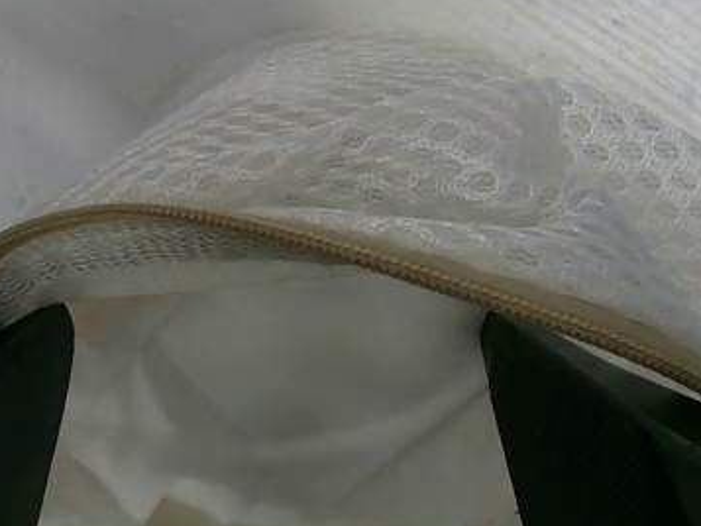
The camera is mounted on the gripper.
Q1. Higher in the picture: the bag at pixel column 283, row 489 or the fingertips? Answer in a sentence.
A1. The fingertips are higher in the picture.

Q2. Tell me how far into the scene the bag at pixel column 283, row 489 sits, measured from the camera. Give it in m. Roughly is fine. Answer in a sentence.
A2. The estimated depth of the bag at pixel column 283, row 489 from the camera is 0.18 m.

